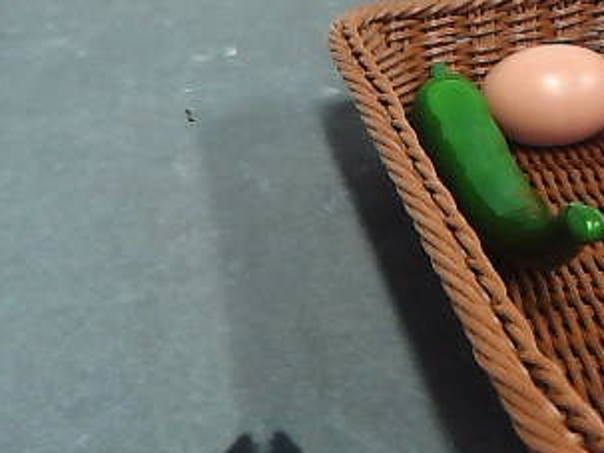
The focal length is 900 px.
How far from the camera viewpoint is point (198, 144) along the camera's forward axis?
1.488ft

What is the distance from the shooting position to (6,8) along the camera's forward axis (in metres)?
0.630

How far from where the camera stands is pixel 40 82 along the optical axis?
0.524 m

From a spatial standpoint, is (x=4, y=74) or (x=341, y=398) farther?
(x=4, y=74)

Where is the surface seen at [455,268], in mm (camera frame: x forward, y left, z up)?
(250, -42, -12)

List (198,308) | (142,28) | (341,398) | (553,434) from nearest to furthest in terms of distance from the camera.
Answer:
(553,434)
(341,398)
(198,308)
(142,28)

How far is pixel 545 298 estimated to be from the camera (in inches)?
12.60

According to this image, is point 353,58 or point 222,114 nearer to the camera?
point 353,58

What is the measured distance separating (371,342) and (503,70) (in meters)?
0.147

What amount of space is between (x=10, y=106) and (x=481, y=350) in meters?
0.354

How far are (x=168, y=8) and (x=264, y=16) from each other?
69 millimetres

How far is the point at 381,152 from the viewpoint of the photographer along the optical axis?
1.029 ft

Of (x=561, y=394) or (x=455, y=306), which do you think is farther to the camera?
(x=455, y=306)

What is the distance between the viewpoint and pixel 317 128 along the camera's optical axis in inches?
18.27

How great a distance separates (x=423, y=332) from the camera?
32.8cm

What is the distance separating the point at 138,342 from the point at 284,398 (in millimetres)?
62

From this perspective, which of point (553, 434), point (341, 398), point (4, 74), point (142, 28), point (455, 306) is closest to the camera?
point (553, 434)

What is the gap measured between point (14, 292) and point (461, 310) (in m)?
0.193

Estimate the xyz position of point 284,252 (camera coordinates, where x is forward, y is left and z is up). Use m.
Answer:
(0.372, 0.007, -0.011)

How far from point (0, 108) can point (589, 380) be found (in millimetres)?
348

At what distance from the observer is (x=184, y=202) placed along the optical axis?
0.407 meters

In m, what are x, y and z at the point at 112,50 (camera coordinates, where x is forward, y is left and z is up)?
(0.559, 0.118, 0.109)

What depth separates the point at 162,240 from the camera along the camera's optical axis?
0.383m
